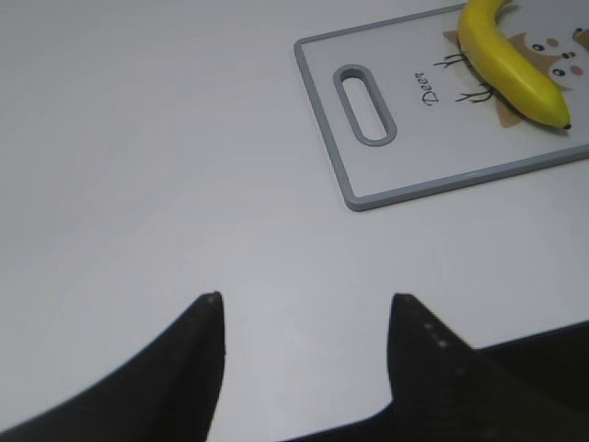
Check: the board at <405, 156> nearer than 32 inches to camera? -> Yes
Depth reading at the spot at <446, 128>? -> 16.5 inches, roughly.
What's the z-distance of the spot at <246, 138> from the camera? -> 17.2 inches from the camera.
